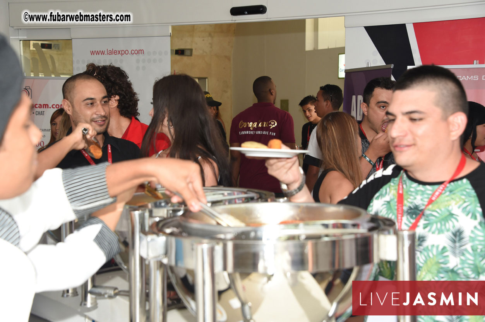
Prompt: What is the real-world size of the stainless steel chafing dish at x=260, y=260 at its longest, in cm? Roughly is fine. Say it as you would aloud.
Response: Forty-seven centimetres

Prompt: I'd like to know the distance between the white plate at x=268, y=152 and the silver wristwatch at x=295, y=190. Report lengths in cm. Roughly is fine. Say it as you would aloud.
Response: Thirty-four centimetres

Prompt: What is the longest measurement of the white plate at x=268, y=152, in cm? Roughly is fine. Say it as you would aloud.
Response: Sixteen centimetres

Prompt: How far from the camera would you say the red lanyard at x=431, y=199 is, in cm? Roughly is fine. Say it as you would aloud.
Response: One hundred fifty-four centimetres

